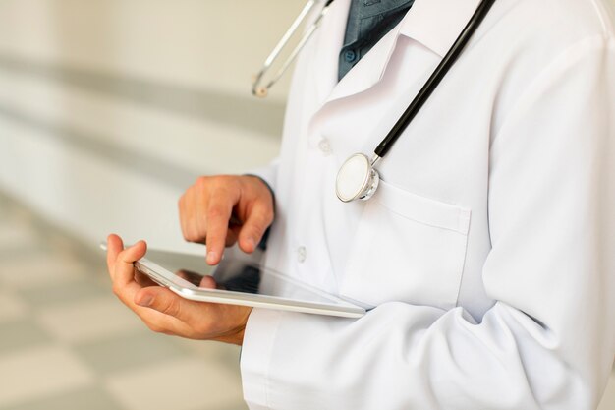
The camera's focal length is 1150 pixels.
In this picture, how far from the camera is the silver chest piece at pixel (357, 179)? In cm, please. Number only. -> 95.5
Could you estimate how far the tablet is from the camera? In cm, please. Number only. -> 100.3
point (391, 324) further than 40 cm from cam -> yes
Can you measure the tablet at pixel (239, 283) to the silver chest piece at pixel (357, 179)? In cm, please. Number only. -> 14.3
